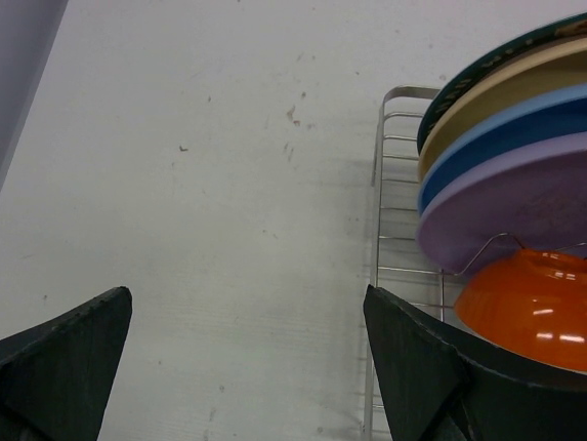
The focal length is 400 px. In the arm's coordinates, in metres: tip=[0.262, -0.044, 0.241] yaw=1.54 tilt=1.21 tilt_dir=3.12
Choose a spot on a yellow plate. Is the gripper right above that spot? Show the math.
Yellow plate: at (556, 67)
Spot straight below the gripper: (258, 367)
Error right in the picture ~ 0.182 m
Error up in the picture ~ 0.156 m
Picture right, in the arm's axes = (cos(yaw), sin(yaw)) = (cos(1.54), sin(1.54)) = (0.031, 1.000)
Picture up, in the arm's axes = (-sin(yaw), cos(yaw)) = (-1.000, 0.031)
Move = error right * picture right + error up * picture up = 0.182 * (0.031, 1.000) + 0.156 * (-1.000, 0.031) = (-0.150, 0.187) m
Goal = tip + move = (0.262, -0.044) + (-0.150, 0.187) = (0.112, 0.143) m
Length of the move = sqrt((-0.150)**2 + 0.187**2) = 0.240 m
Lined up (within 0.02 m)? 0.240 >= 0.02, so no
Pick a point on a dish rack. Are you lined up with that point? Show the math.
Dish rack: at (401, 271)
Spot straight below the gripper: (258, 367)
Error right in the picture ~ 0.138 m
Error up in the picture ~ 0.088 m
Picture right, in the arm's axes = (cos(yaw), sin(yaw)) = (cos(1.54), sin(1.54)) = (0.031, 1.000)
Picture up, in the arm's axes = (-sin(yaw), cos(yaw)) = (-1.000, 0.031)
Move = error right * picture right + error up * picture up = 0.138 * (0.031, 1.000) + 0.088 * (-1.000, 0.031) = (-0.084, 0.141) m
Goal = tip + move = (0.262, -0.044) + (-0.084, 0.141) = (0.178, 0.097) m
Length of the move = sqrt((-0.084)**2 + 0.141**2) = 0.164 m
Lined up (within 0.02 m)? 0.164 >= 0.02, so no
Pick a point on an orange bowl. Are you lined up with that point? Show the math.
Orange bowl: at (523, 302)
Spot straight below the gripper: (258, 367)
Error right in the picture ~ 0.186 m
Error up in the picture ~ 0.034 m
Picture right, in the arm's axes = (cos(yaw), sin(yaw)) = (cos(1.54), sin(1.54)) = (0.031, 1.000)
Picture up, in the arm's axes = (-sin(yaw), cos(yaw)) = (-1.000, 0.031)
Move = error right * picture right + error up * picture up = 0.186 * (0.031, 1.000) + 0.034 * (-1.000, 0.031) = (-0.028, 0.187) m
Goal = tip + move = (0.262, -0.044) + (-0.028, 0.187) = (0.234, 0.143) m
Length of the move = sqrt((-0.028)**2 + 0.187**2) = 0.189 m
Lined up (within 0.02 m)? 0.189 >= 0.02, so no
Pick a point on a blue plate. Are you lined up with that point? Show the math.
Blue plate: at (556, 113)
Spot straight below the gripper: (258, 367)
Error right in the picture ~ 0.177 m
Error up in the picture ~ 0.126 m
Picture right, in the arm's axes = (cos(yaw), sin(yaw)) = (cos(1.54), sin(1.54)) = (0.031, 1.000)
Picture up, in the arm's axes = (-sin(yaw), cos(yaw)) = (-1.000, 0.031)
Move = error right * picture right + error up * picture up = 0.177 * (0.031, 1.000) + 0.126 * (-1.000, 0.031) = (-0.121, 0.181) m
Goal = tip + move = (0.262, -0.044) + (-0.121, 0.181) = (0.141, 0.137) m
Length of the move = sqrt((-0.121)**2 + 0.181**2) = 0.218 m
Lined up (within 0.02 m)? 0.218 >= 0.02, so no
